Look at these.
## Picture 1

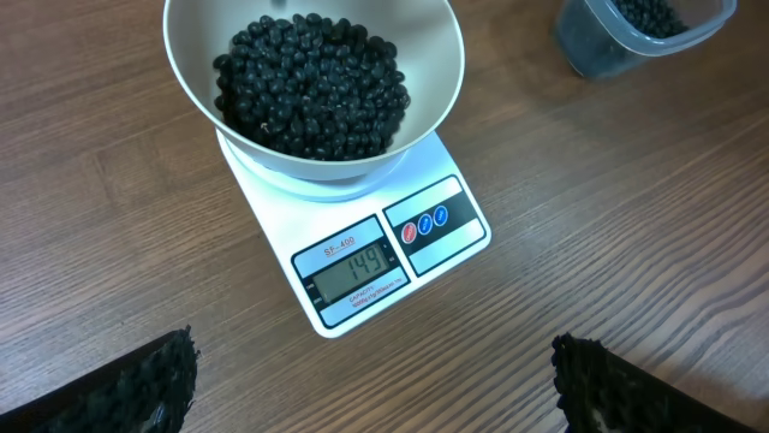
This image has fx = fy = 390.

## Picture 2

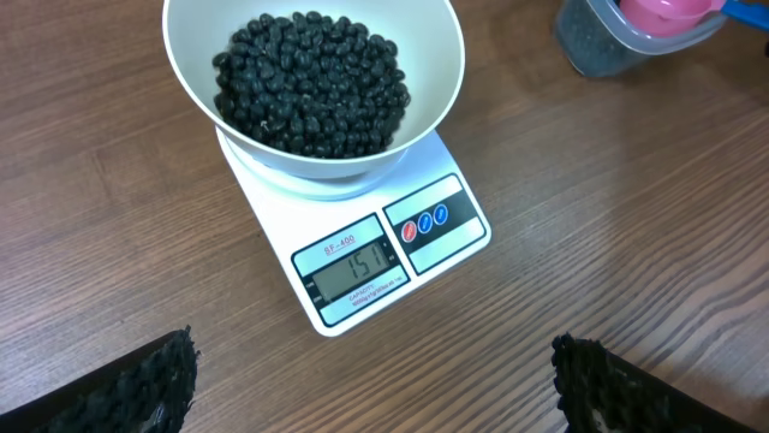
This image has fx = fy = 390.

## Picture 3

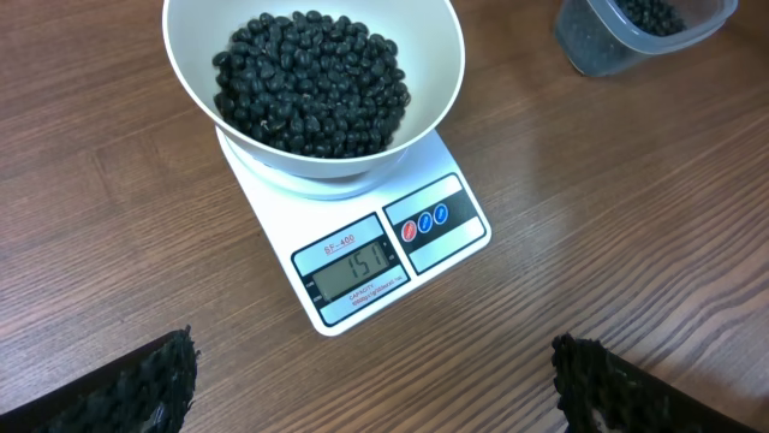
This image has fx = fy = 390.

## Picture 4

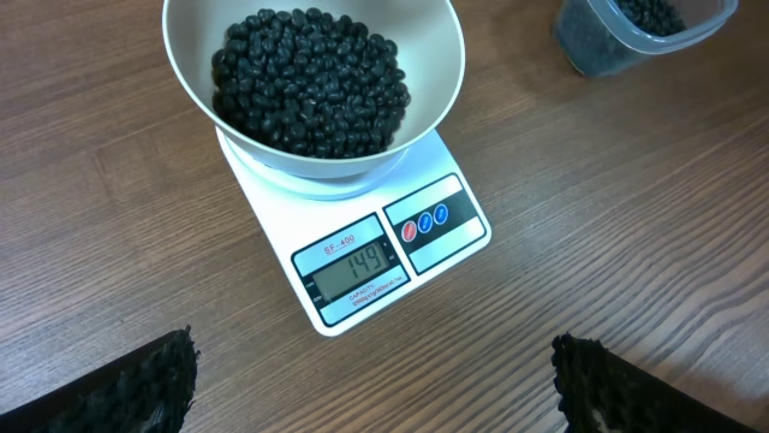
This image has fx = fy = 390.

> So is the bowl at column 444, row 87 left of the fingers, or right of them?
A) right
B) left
A
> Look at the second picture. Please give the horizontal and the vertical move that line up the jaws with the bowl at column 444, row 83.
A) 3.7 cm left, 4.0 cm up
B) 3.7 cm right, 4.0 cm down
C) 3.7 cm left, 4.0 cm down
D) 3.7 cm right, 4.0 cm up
D
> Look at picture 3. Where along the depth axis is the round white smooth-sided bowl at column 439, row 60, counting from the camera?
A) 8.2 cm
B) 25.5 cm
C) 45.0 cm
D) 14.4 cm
B
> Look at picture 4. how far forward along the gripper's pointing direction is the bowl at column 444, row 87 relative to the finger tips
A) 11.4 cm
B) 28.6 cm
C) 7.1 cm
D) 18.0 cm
D
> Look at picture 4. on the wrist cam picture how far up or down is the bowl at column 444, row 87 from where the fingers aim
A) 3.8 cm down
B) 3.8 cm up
B
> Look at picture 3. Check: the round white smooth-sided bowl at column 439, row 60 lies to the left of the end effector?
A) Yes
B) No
B
